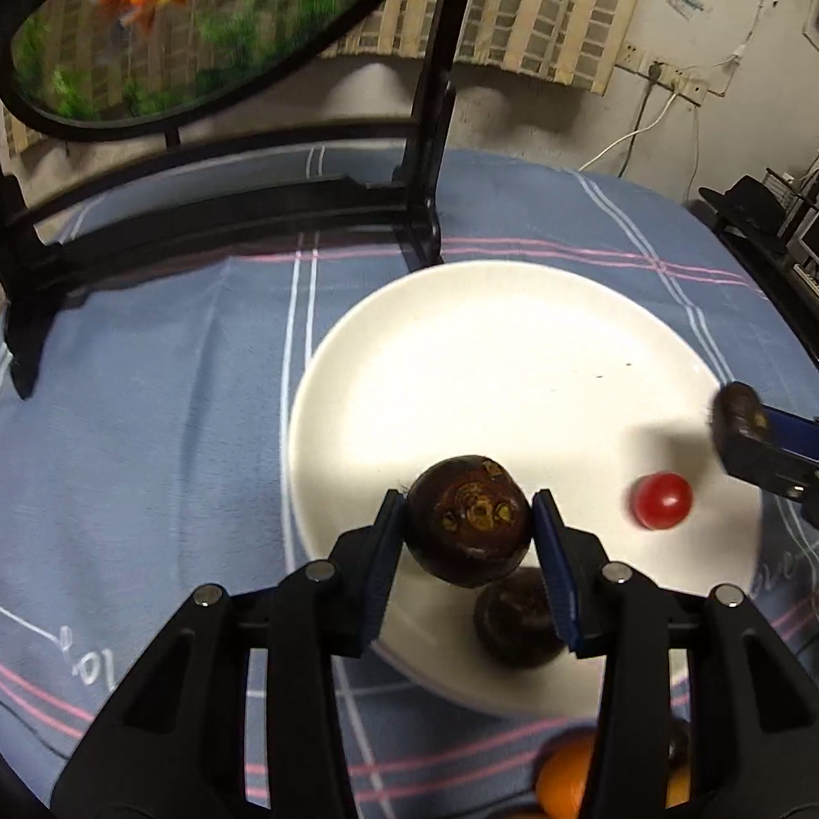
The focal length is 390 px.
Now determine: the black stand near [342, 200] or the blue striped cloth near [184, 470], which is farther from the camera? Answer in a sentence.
For the black stand near [342, 200] versus the blue striped cloth near [184, 470], the deeper object is the black stand.
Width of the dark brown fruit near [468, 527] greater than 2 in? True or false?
False.
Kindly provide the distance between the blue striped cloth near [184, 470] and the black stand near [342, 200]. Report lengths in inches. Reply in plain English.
Straight-line distance, the blue striped cloth near [184, 470] to the black stand near [342, 200]: 8 in.
